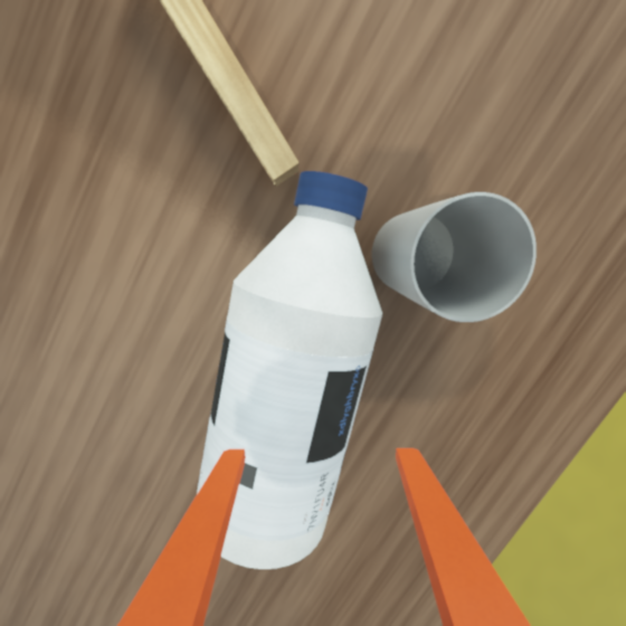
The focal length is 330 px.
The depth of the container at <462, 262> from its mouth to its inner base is 0.060 meters.
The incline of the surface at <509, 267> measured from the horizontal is 89°.
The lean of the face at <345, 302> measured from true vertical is 51°.
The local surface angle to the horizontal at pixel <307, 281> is 34°.
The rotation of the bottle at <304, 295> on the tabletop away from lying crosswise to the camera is 77°.
